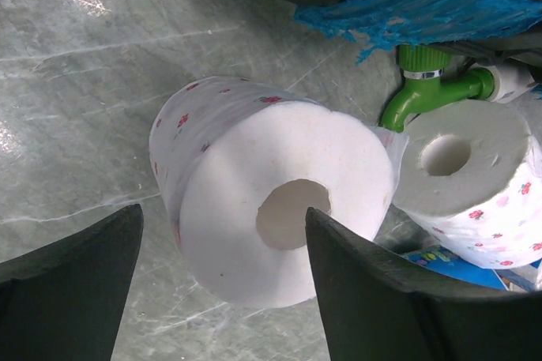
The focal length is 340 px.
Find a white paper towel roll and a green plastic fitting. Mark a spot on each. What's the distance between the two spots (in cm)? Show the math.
White paper towel roll: at (259, 156), depth ≈ 14.2 cm
Green plastic fitting: at (425, 94), depth ≈ 28.1 cm
Gap across the image ≈ 15.8 cm
Depth gap = 28.1 - 14.2 = 13.9 cm
Total distance = √(gap across the image² + depth gap²) = √(15.8² + 13.9²) = 21.0 cm
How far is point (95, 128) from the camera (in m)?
0.224
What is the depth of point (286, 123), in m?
0.141
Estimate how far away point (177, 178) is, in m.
0.150
